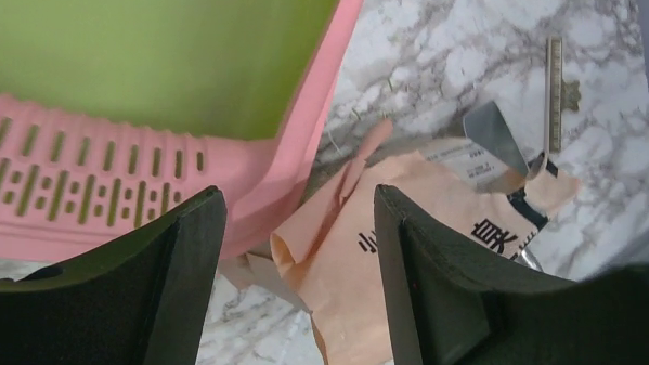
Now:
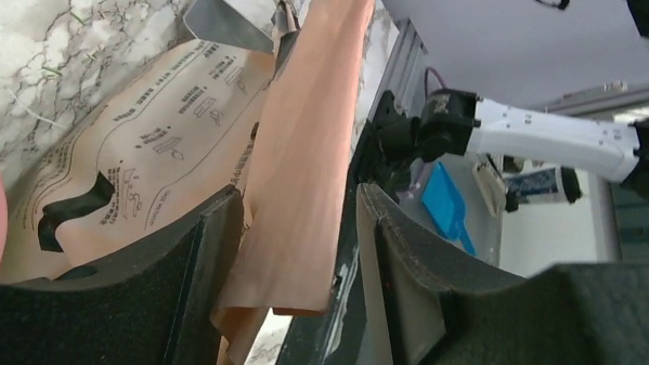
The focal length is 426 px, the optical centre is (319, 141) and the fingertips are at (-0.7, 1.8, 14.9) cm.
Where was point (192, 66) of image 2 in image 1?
[456, 159]
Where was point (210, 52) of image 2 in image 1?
[476, 154]
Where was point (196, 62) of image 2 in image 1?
[461, 157]
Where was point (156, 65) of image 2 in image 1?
[429, 145]
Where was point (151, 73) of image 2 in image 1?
[423, 149]
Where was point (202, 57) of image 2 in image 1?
[467, 156]
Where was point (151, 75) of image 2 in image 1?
[422, 151]
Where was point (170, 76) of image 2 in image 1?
[437, 159]
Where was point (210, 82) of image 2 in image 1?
[464, 179]
